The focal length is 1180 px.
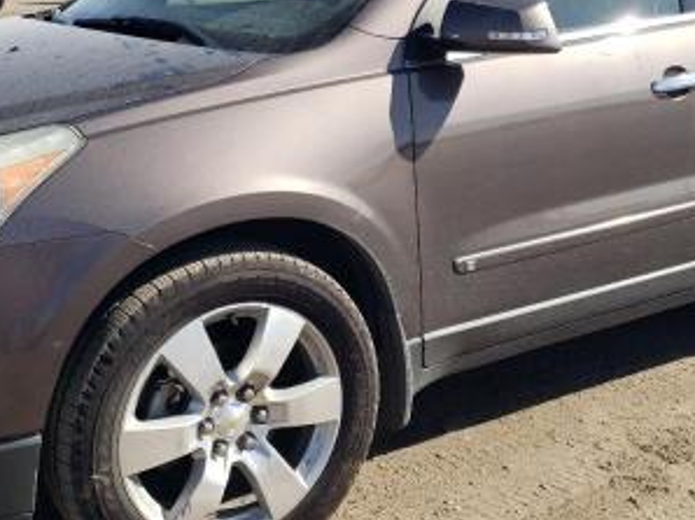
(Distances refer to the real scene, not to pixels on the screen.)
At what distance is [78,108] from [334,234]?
2.21ft

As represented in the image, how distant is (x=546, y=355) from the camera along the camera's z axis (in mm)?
4235

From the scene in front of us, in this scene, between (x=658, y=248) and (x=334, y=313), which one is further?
(x=658, y=248)

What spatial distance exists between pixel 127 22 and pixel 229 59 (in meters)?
0.67

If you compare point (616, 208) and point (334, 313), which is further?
point (616, 208)

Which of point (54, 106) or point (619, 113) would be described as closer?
point (54, 106)

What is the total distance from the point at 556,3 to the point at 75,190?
58.6 inches

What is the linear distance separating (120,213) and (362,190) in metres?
0.63

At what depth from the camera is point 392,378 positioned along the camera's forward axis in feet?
10.1

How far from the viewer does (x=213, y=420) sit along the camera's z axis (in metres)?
2.71

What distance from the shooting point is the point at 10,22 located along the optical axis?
3837 millimetres

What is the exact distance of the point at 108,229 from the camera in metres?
2.47

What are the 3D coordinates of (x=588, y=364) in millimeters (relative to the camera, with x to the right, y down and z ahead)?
(844, 365, 4143)

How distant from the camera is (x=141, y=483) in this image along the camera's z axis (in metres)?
2.71

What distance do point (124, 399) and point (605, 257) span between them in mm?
1486

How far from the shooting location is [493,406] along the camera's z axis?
381cm

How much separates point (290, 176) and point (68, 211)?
52 cm

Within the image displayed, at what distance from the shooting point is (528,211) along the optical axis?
3.15 meters

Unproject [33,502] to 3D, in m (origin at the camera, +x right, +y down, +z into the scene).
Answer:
(-0.67, 0.52, 2.55)

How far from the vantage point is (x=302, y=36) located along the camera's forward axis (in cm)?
296

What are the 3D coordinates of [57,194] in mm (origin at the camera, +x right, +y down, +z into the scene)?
(-608, -137, 2458)
